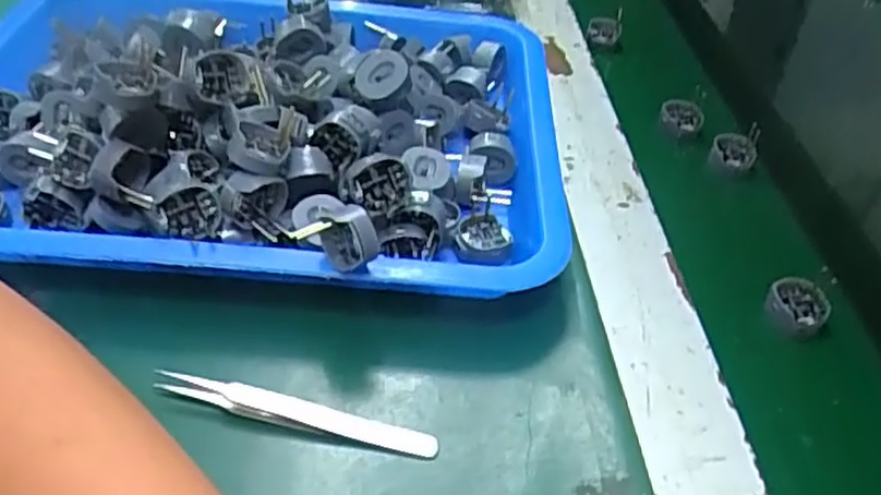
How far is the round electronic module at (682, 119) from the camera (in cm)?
50.2
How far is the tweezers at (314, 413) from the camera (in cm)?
30.1
